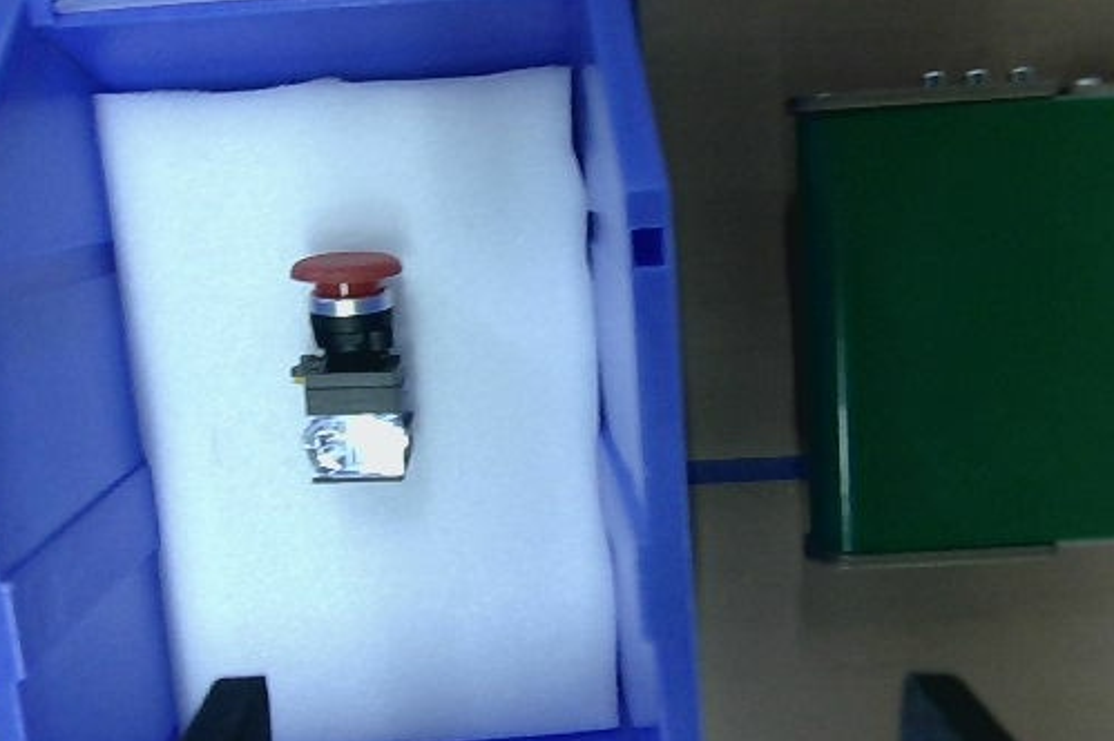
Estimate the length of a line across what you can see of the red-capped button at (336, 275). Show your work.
Real size ≈ 3.4 cm
Edges: (291, 275), (394, 275)
Size in pixels = 394 − 291 = 103 px
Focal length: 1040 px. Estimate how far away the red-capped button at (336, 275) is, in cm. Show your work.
Depth = focal length × real size / size in pixels = 1040 × 3.4 / 103 = 34.3 cm
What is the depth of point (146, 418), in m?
0.384
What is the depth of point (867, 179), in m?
0.332
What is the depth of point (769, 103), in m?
0.396
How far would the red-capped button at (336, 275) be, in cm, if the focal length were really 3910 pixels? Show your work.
Depth = focal length × real size / size in pixels = 3910 × 3.4 / 103 = 129.1 cm
